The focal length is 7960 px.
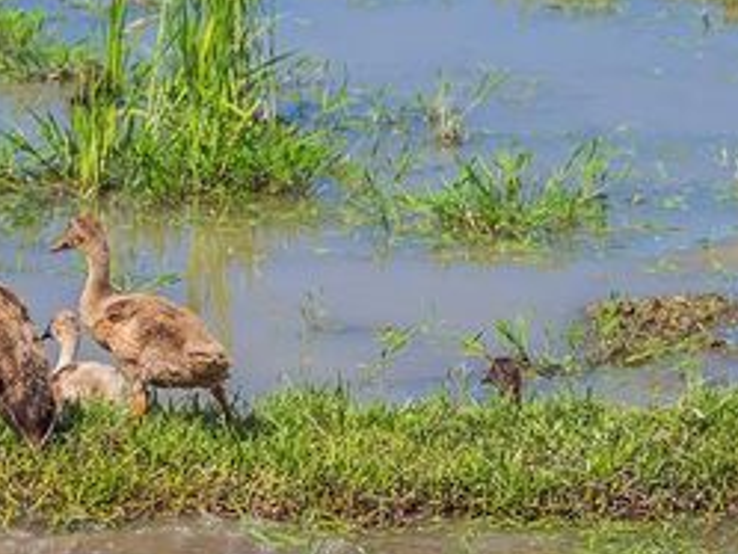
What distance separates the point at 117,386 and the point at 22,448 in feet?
3.57

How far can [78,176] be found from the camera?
2188cm

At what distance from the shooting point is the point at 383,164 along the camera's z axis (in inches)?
908

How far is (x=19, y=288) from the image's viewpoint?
20122 mm

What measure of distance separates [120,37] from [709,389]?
5106 millimetres

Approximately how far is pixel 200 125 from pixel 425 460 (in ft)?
16.8

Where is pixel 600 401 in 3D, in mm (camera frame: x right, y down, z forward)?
(518, 279, 17887)

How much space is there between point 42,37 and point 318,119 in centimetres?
194

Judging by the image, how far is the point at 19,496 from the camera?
1645 cm

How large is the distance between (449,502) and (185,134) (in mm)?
5282

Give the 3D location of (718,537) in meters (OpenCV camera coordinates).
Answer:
(0.73, 0.55, 16.67)

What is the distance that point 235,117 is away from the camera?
22.2 meters

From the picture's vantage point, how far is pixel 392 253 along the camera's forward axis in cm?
2115

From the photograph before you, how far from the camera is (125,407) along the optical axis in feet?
56.6

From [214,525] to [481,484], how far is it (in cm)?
67

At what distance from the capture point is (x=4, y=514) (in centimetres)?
1639

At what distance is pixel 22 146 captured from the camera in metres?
21.9

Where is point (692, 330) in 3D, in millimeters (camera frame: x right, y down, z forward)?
(786, 130, 19412)
